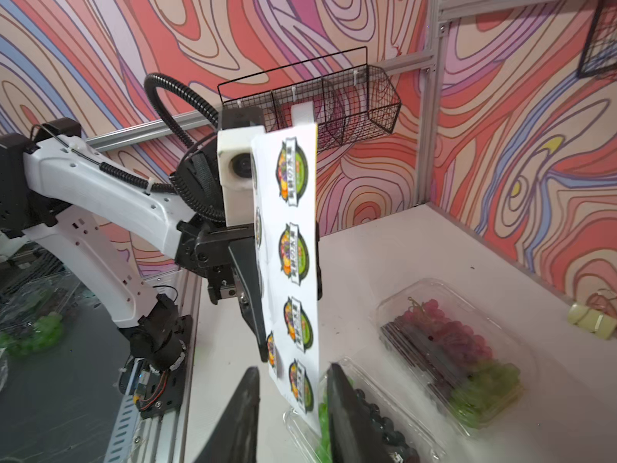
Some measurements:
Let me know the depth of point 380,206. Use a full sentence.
Measured from the camera, point 380,206 is 88.1 cm away.
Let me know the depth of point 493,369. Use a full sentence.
Measured from the camera, point 493,369 is 39.9 cm away.
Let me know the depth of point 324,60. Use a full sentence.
Measured from the camera, point 324,60 is 60.7 cm away.
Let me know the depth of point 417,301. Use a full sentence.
Measured from the camera, point 417,301 is 50.6 cm away.
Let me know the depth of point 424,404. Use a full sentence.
Measured from the camera, point 424,404 is 40.7 cm away.
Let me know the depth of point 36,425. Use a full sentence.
Measured from the camera, point 36,425 is 44.9 cm away.
